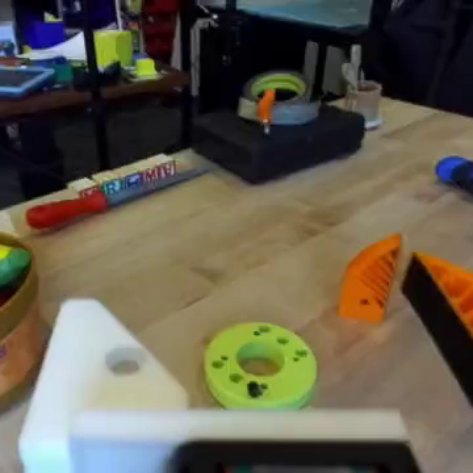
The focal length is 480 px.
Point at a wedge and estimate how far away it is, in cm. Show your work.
Position in the image: (372, 279)
Edges: (344, 270), (393, 281)
Apparent size = √((393 − 344)² + (281 − 270)²) = 50 px
True size ≈ 4.2 cm
Distance from the camera = focal length × true size ÷ apparent size = 480 × 4.2 ÷ 50 = 40.3 cm
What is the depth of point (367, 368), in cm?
39.7
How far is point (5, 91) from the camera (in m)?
1.414
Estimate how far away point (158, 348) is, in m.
0.422
